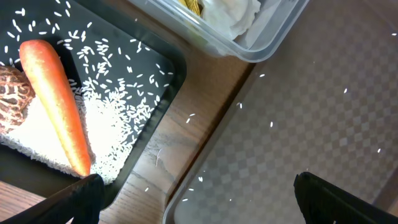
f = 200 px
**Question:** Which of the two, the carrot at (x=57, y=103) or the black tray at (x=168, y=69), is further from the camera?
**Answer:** black tray

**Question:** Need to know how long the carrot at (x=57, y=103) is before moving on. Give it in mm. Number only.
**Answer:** 133

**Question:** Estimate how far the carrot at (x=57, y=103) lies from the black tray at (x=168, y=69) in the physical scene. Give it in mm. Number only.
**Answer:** 115

